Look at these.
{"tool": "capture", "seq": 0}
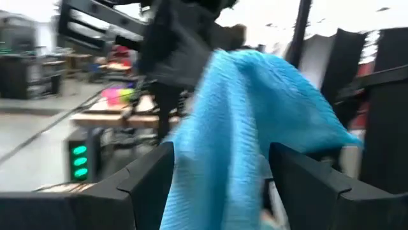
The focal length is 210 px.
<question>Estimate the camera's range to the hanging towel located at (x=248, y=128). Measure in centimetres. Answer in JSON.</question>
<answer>{"estimate_cm": 10.0}</answer>
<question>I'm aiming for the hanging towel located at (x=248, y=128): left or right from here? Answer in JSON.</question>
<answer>{"estimate": "right"}</answer>
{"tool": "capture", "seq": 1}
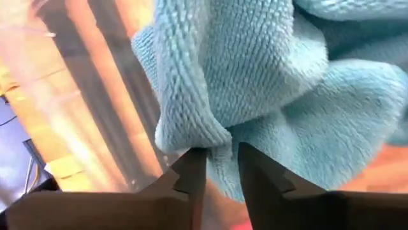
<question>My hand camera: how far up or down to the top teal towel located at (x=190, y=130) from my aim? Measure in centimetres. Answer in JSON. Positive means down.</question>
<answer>{"down_cm": -1.7}</answer>
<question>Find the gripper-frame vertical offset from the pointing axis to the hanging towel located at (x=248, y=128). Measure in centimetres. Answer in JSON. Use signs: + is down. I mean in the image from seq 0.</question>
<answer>{"down_cm": -1.6}</answer>
